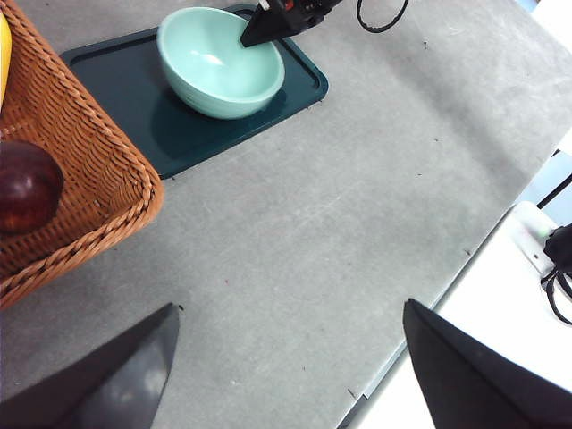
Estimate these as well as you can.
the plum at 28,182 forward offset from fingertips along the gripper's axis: 156 millimeters.
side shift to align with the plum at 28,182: Left: 176 millimeters.
